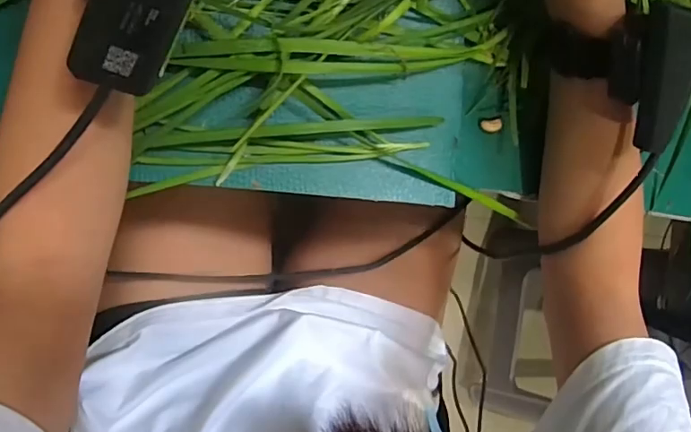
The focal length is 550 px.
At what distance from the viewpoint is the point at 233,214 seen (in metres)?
0.463

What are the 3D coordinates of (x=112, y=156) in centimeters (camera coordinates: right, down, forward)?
(-10.2, -2.7, 22.6)

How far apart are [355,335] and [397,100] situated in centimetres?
19.6

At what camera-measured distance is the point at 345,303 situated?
455mm

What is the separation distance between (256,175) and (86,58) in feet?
0.421

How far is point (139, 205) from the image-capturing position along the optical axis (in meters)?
0.422

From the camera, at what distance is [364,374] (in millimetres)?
419

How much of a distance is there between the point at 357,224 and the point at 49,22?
0.333 m

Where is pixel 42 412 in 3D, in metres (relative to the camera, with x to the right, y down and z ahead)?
(-0.114, 0.077, 0.179)

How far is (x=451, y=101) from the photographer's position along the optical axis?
1.005 ft

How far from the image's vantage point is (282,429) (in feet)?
1.202

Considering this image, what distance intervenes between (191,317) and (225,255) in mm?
75

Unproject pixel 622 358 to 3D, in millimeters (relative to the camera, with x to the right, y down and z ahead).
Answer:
(151, 70, 258)

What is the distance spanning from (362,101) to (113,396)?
0.276 m

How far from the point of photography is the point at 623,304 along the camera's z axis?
0.294m

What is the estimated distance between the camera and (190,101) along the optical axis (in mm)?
264

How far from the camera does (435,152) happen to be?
0.308 metres
